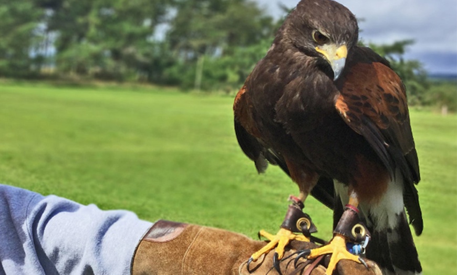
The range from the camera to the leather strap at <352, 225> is 41.6 inches.
